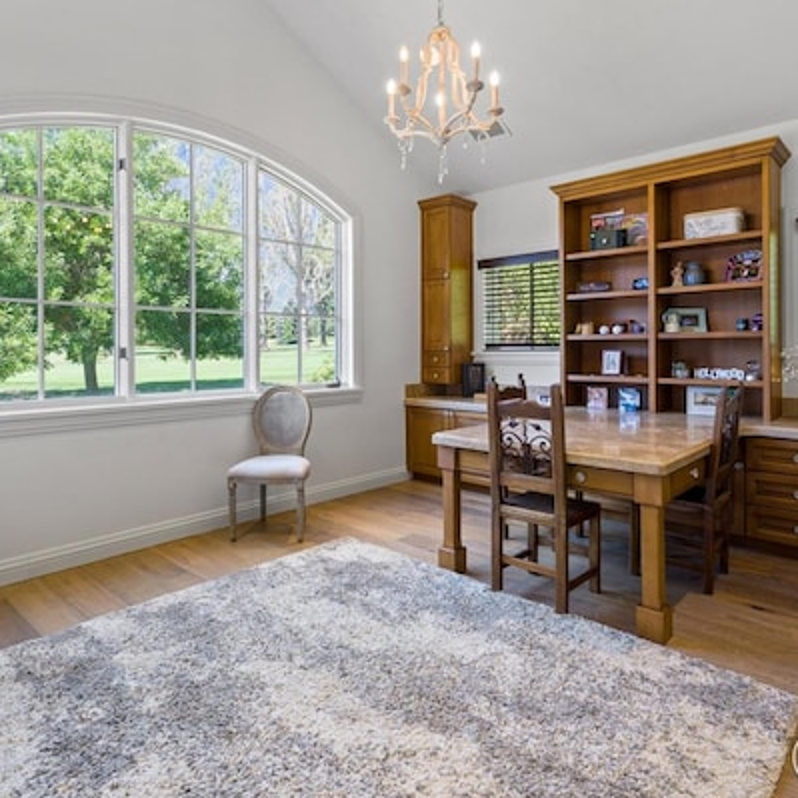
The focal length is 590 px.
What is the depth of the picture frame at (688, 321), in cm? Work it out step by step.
Endpoints: (661, 319), (708, 320)
Actual size ~ 32.2 cm
Size in pixels = sqrt((708 - 661)**2 + (320 - 319)**2) = 47 px
Depth = focal length * actual size / size in pixels = 590 * 32.2 / 47 = 404.2 cm
